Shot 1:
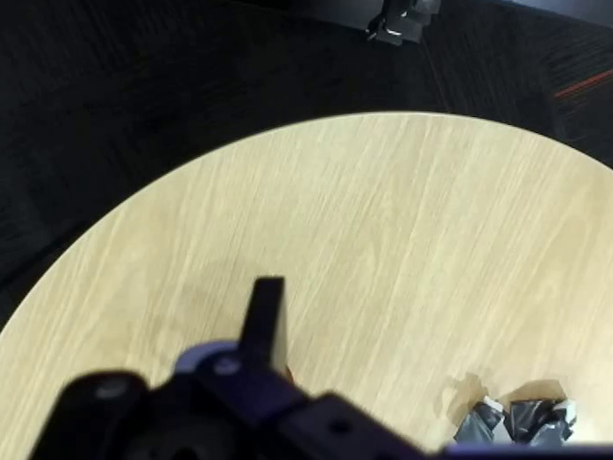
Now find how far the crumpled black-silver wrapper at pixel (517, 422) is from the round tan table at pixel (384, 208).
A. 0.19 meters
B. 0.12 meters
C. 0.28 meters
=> C
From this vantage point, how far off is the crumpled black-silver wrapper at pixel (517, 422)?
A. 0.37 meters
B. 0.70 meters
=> B
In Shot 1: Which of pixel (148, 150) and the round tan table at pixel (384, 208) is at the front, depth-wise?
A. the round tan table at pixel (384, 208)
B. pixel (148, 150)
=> A
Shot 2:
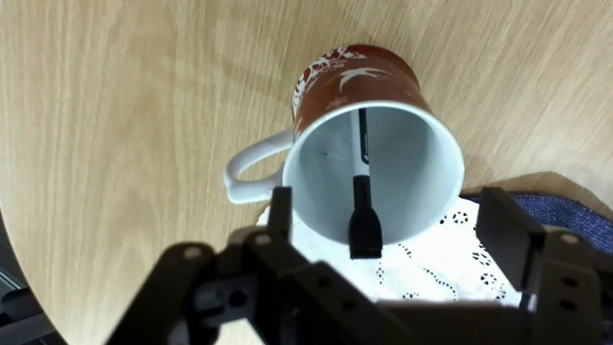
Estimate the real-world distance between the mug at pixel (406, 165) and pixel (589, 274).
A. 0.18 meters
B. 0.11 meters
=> A
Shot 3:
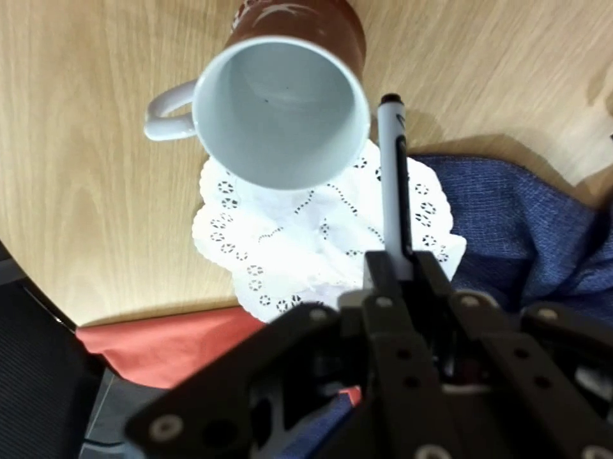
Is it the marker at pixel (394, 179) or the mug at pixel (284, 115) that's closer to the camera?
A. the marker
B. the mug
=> A
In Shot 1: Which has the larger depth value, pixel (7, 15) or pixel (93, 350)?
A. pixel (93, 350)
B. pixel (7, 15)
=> B
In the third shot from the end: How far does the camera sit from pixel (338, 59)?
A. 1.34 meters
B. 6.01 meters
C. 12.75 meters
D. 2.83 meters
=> A
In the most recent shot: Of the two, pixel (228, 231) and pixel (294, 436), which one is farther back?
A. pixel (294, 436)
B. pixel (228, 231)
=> B
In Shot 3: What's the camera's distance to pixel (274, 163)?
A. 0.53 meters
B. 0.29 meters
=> B
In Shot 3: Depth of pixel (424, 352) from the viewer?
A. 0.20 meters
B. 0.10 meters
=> B
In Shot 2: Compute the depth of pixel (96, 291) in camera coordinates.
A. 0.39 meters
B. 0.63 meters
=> A
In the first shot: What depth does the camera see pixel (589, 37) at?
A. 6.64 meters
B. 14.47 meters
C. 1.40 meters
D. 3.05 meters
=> C
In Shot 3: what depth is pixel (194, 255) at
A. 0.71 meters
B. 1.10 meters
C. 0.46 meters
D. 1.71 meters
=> C
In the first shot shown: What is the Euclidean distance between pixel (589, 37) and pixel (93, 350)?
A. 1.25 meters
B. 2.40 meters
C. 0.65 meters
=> A
